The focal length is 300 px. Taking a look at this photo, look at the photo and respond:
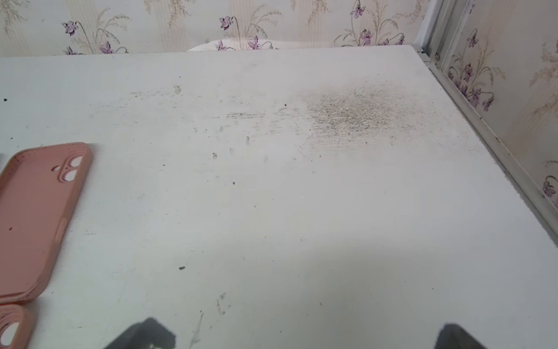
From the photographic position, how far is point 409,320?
0.210 metres

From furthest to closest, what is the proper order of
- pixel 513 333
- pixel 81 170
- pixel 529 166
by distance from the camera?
pixel 529 166, pixel 81 170, pixel 513 333

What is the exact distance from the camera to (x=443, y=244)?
0.806ft

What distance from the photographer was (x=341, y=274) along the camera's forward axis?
232mm

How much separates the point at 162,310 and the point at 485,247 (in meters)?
0.261

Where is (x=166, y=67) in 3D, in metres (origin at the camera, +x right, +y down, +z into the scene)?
(-0.158, -0.142, 0.427)

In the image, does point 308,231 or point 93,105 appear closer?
point 308,231

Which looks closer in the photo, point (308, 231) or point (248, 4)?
point (308, 231)

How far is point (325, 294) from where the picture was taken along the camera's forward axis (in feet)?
0.730

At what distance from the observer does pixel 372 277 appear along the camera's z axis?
230 millimetres

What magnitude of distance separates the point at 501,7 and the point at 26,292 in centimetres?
58.3

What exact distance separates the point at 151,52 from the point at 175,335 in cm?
42.4

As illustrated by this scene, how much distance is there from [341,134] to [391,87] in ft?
0.391

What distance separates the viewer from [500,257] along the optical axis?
238mm

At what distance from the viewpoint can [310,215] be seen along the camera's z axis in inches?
10.49

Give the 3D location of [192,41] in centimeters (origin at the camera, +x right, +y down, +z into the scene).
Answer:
(-13.8, -20.2, 48.3)

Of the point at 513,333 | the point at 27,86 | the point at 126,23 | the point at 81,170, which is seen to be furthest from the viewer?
the point at 126,23

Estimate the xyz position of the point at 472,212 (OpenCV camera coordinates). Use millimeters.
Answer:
(179, 33, 265)

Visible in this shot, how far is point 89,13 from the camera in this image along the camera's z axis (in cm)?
44.9

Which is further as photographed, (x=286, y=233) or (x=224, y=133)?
(x=224, y=133)

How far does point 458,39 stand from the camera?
0.466m

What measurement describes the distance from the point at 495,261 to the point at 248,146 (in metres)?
0.246

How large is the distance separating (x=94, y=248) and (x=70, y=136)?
0.503 feet
